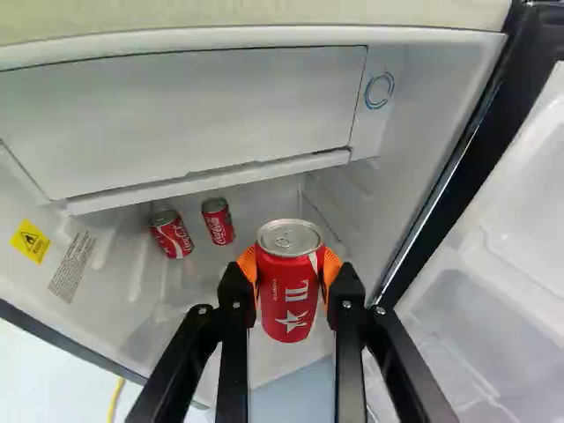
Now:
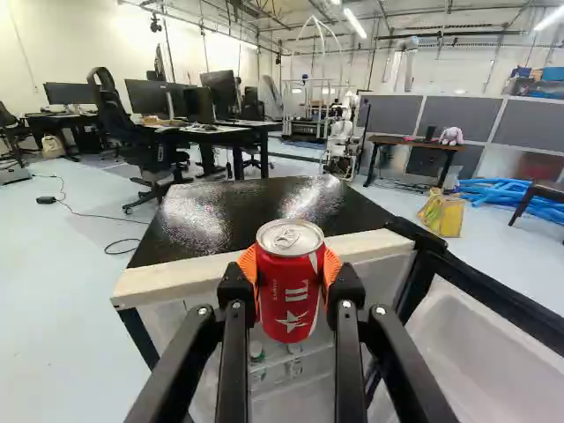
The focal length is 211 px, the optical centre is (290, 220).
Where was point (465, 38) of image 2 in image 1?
out of view
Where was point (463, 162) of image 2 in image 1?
hidden
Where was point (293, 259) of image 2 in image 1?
moved
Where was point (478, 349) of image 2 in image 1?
out of view
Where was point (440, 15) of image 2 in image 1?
out of view
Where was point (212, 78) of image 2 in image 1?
out of view
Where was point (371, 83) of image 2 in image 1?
out of view
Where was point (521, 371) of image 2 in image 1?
out of view
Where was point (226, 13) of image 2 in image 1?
out of view
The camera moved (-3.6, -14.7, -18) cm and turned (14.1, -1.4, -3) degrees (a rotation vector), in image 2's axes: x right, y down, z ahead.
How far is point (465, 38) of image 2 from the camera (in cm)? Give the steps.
Same point in image 1: out of view, so can't triangulate
Estimated depth ~ 564.8 cm
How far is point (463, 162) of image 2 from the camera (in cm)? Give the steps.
Same point in image 1: hidden, so can't triangulate
Estimated depth ~ 289.6 cm
